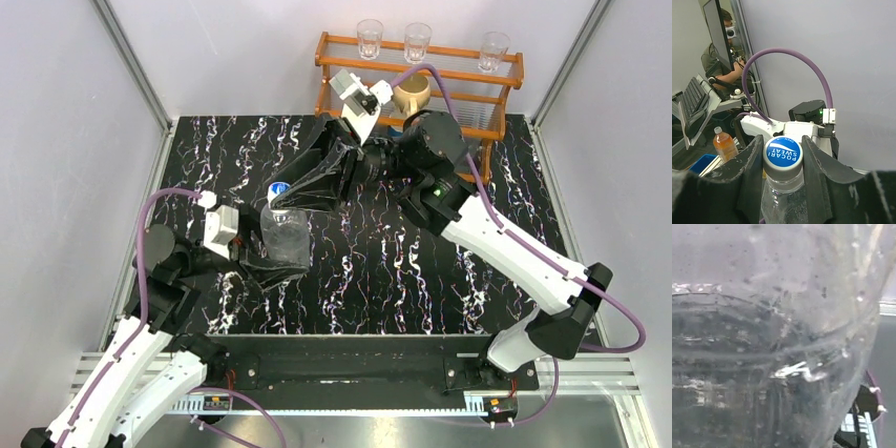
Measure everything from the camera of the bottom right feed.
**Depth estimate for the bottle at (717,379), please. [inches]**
Around 3.2 inches

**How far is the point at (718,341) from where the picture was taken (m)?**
Around 0.081 meters

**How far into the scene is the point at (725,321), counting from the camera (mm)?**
Around 82 millimeters

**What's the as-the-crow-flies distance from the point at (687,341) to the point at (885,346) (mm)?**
Around 752 millimeters

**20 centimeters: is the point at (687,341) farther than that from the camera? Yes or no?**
No

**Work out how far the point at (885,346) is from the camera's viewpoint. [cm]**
Around 80.4 centimeters

